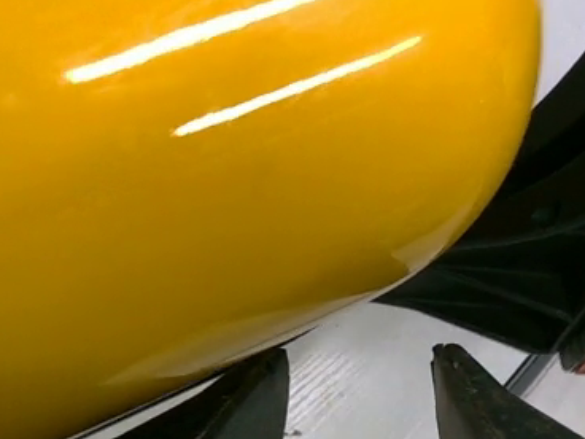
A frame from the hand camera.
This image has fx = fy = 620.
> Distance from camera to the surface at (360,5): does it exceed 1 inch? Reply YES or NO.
YES
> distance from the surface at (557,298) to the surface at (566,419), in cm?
21.3 centimeters
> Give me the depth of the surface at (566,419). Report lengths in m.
0.353 meters
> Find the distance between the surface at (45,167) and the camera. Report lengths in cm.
7.5 centimeters
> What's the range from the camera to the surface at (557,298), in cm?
18.4 centimeters
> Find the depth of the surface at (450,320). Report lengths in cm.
20.1 centimeters
